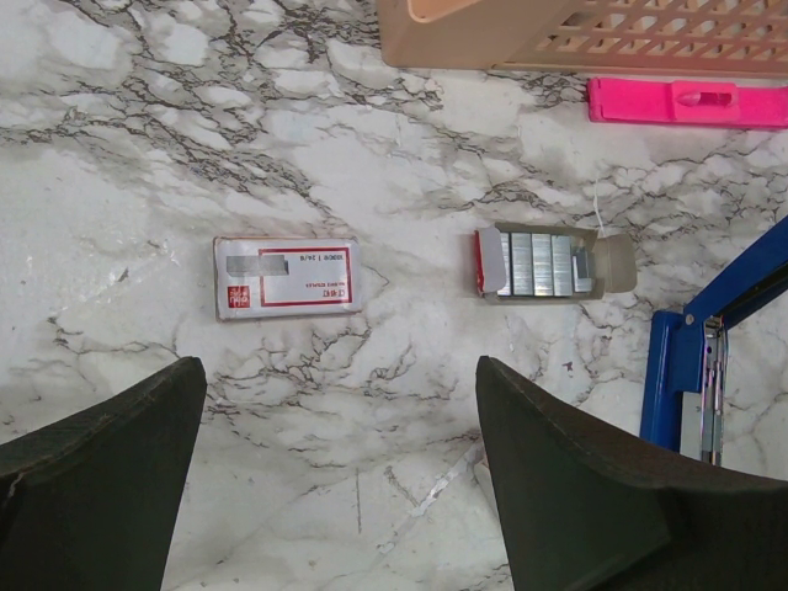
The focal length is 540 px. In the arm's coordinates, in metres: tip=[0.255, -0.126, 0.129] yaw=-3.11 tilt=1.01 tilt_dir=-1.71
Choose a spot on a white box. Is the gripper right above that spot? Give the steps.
White box: pixel (281, 276)
Spot straight below the gripper: (284, 366)
Offset right in the picture ≈ -0.004 m
Offset up in the picture ≈ 0.041 m
Picture right, in the arm's axes = (cos(yaw), sin(yaw)) = (cos(-3.11), sin(-3.11)) = (-1.000, -0.032)
Picture up, in the arm's axes = (-sin(yaw), cos(yaw)) = (0.032, -1.000)
Move = offset right × picture right + offset up × picture up = -0.004 × (-1.000, -0.032) + 0.041 × (0.032, -1.000) = (0.005, -0.041) m
Target = tip + move = (0.255, -0.126) + (0.005, -0.041) = (0.260, -0.167) m
Distance to move = √(0.005² + (-0.041)²) = 0.041 m
Lined up (within 0.02 m)? 0.041 ≥ 0.02, so no
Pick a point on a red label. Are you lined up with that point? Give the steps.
Red label: pixel (238, 289)
Spot straight below the gripper: (284, 366)
Offset right in the picture ≈ -0.023 m
Offset up in the picture ≈ 0.035 m
Picture right, in the arm's axes = (cos(yaw), sin(yaw)) = (cos(-3.11), sin(-3.11)) = (-1.000, -0.032)
Picture up, in the arm's axes = (-sin(yaw), cos(yaw)) = (0.032, -1.000)
Move = offset right × picture right + offset up × picture up = -0.023 × (-1.000, -0.032) + 0.035 × (0.032, -1.000) = (0.024, -0.034) m
Target = tip + move = (0.255, -0.126) + (0.024, -0.034) = (0.279, -0.160) m
Distance to move = √(0.024² + (-0.034)²) = 0.042 m
Lined up (within 0.02 m)? 0.042 ≥ 0.02, so no
